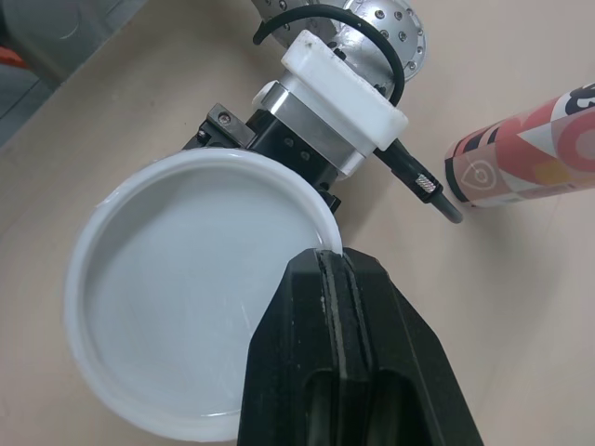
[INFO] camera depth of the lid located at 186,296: 0.101 m.
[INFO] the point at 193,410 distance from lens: 0.093 m.
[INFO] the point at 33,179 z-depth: 0.197 m.
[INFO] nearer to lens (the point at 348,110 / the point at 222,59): The point at 348,110.
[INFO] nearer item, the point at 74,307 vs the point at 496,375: The point at 74,307.
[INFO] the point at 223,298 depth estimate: 0.103 m.
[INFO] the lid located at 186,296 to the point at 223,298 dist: 0.010 m.
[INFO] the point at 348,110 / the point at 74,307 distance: 0.107 m.
